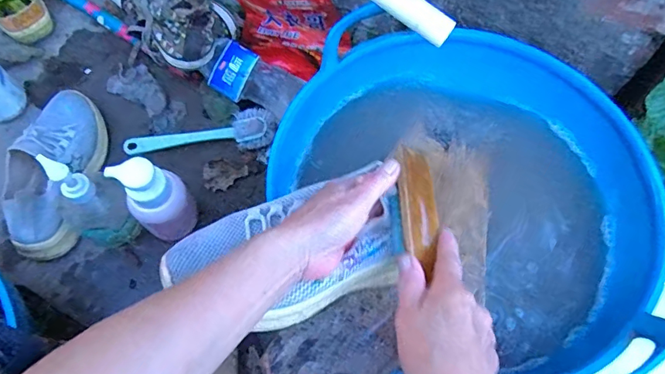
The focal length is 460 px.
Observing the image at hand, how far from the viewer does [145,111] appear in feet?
2.249

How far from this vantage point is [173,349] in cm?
26.5

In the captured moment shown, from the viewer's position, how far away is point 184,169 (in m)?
0.652

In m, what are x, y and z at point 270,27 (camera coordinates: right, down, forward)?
(-0.103, -0.266, 0.754)

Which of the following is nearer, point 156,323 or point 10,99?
point 156,323

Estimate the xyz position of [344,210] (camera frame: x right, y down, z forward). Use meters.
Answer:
(0.009, 0.017, 0.337)

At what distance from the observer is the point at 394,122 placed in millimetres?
577

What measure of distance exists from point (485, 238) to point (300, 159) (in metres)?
0.222

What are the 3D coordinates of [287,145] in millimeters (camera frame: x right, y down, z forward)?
(-49, -45, 493)

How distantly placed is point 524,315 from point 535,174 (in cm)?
18.2

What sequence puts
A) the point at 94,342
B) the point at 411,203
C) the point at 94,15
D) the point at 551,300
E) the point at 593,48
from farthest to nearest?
the point at 94,15, the point at 593,48, the point at 551,300, the point at 411,203, the point at 94,342

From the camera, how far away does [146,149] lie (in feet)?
2.130

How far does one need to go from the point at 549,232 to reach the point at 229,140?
432 millimetres

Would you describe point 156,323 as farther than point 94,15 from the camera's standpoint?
No

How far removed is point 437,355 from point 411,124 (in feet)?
1.120

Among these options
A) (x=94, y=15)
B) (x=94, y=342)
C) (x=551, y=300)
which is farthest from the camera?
(x=94, y=15)

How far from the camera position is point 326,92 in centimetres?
52.8

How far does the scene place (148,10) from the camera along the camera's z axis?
2.016 feet

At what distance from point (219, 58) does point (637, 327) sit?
0.578 metres

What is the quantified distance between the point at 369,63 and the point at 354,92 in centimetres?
4.1

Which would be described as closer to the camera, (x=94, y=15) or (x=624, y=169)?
(x=624, y=169)

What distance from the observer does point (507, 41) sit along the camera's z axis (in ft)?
1.865

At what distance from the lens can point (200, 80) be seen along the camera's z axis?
0.688 meters
